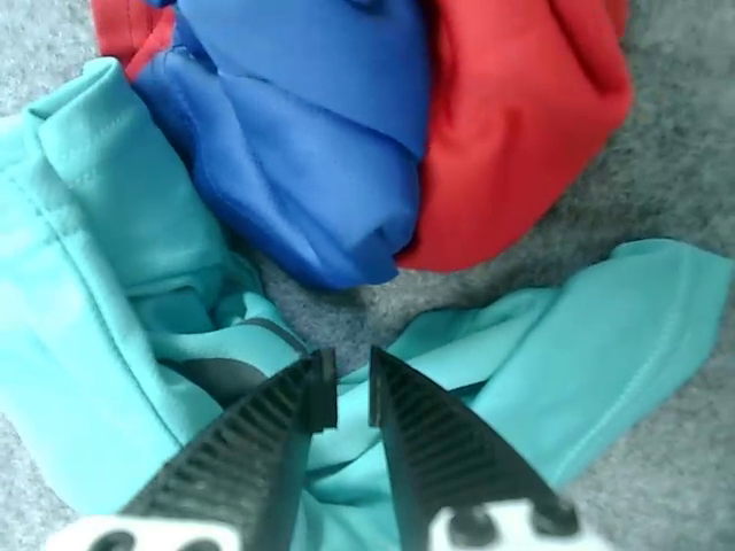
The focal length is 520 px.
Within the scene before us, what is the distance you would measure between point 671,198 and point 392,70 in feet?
0.371

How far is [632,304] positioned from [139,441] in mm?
134

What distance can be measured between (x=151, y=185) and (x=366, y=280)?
6.8 cm

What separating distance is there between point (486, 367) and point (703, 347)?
61mm

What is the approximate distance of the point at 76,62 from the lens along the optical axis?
18.9 centimetres

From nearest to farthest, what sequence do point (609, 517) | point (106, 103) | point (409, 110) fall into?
point (409, 110) < point (106, 103) < point (609, 517)

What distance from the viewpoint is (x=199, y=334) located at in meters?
0.140

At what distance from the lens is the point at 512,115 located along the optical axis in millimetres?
122

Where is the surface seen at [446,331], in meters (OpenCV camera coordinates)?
(0.028, 0.019, 0.179)

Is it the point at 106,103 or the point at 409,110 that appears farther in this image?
the point at 106,103

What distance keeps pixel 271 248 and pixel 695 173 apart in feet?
0.451

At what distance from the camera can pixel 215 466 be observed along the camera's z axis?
88mm

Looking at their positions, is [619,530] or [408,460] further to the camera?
[619,530]

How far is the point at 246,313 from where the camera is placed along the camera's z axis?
167 mm

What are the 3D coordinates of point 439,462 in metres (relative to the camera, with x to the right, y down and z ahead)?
(0.013, 0.033, 0.091)

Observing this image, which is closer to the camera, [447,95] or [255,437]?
[255,437]

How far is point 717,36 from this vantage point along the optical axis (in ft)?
0.515

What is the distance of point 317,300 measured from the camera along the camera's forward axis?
19.3 cm

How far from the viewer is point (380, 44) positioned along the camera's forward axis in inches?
4.06

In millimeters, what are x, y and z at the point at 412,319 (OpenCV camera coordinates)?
(17, 16, 188)

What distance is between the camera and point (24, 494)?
23.1 centimetres

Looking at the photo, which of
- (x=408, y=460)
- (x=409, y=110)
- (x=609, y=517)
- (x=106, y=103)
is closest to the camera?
(x=408, y=460)

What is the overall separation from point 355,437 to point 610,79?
0.121 metres
